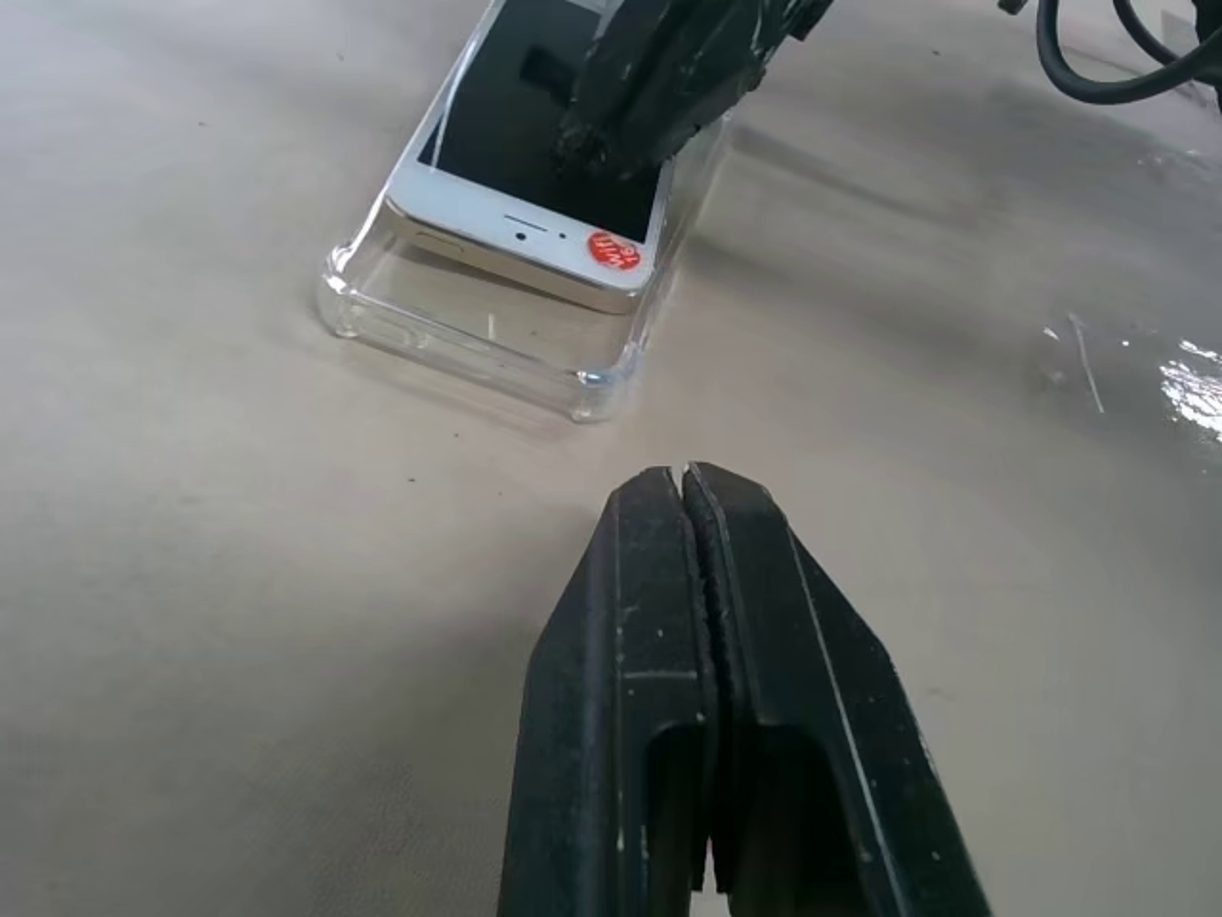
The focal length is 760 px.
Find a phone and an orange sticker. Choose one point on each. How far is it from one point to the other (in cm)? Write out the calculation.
Phone: at (482, 195), depth ≈ 14.9 cm
Orange sticker: at (613, 253), depth ≈ 14.9 cm
Gap in the image plane ≈ 2.9 cm
Depth gap = 14.9 - 14.9 = 0.0 cm
Distance = √(gap in the image plane² + depth gap²) = √(2.9² + 0.0²) = 2.9 cm
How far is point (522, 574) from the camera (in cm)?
11.1
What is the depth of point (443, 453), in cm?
12.2
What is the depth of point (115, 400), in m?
0.114
